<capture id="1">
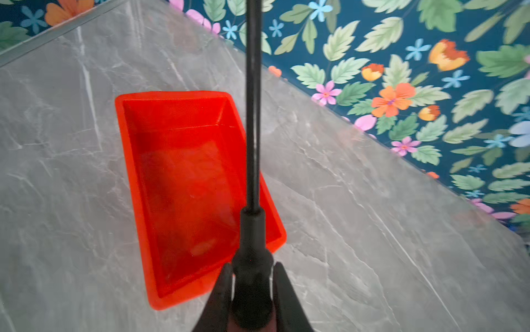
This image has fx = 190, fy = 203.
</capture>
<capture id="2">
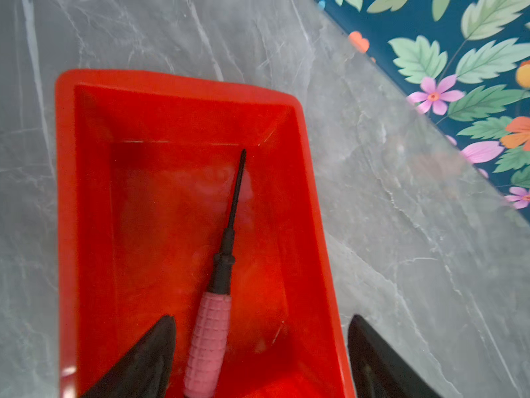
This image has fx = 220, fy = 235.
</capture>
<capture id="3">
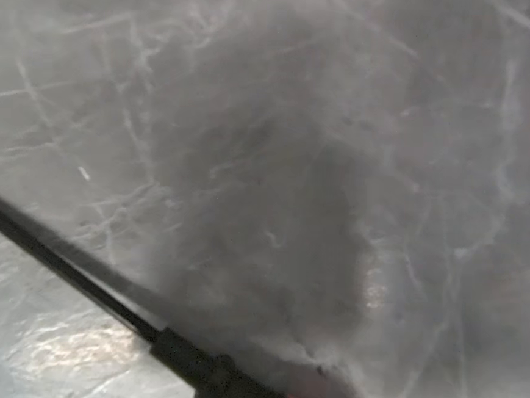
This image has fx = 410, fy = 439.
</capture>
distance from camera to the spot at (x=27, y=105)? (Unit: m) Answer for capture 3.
0.106
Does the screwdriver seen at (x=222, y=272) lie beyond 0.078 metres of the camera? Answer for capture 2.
Yep
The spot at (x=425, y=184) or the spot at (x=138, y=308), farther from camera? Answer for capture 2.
spot at (x=425, y=184)
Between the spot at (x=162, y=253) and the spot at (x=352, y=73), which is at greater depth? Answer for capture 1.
spot at (x=352, y=73)
